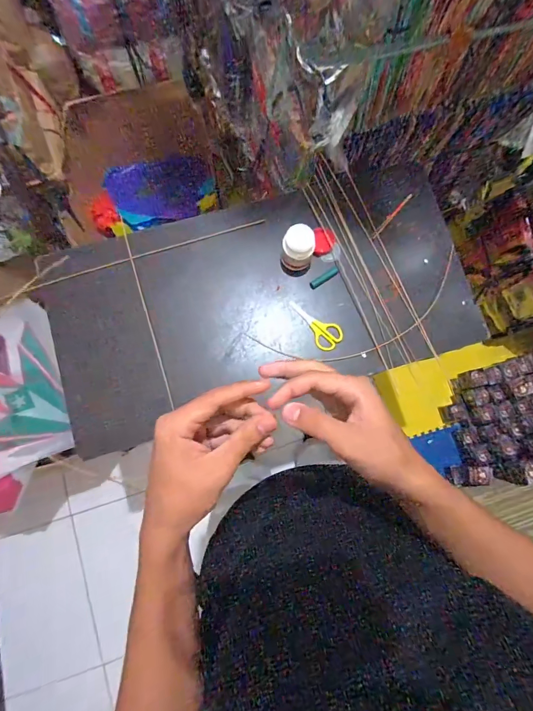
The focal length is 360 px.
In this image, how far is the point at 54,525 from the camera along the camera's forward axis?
4.324 ft

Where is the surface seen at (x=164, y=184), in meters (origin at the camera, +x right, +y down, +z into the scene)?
(-0.382, -0.642, 1.357)

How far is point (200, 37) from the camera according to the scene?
1264 millimetres

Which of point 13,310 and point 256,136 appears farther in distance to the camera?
point 256,136

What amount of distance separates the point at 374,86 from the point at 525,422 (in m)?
1.079

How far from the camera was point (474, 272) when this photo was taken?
142.5 cm

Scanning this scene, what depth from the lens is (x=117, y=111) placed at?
1363mm

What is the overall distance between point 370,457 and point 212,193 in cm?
131.1

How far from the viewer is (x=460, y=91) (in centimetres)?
80.3

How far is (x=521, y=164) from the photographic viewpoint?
111.6 centimetres

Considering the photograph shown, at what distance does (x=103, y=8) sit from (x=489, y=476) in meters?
2.053

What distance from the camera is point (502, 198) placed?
48.43 inches

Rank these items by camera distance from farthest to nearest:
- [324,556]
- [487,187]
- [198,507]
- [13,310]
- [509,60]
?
[487,187] → [13,310] → [509,60] → [324,556] → [198,507]

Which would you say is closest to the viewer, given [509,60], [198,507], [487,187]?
[198,507]

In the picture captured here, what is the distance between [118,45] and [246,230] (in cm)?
114.6

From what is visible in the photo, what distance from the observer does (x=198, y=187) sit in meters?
1.363

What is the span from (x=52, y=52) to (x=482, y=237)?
1716 millimetres

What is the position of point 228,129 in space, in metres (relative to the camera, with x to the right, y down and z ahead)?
(-0.140, -0.835, 1.336)

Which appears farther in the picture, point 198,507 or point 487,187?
point 487,187

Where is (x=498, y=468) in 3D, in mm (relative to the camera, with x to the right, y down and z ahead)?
(785, 383, 1226)

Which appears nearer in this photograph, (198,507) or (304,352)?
(198,507)

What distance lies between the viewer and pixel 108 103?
4.375 ft

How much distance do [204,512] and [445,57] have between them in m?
0.905
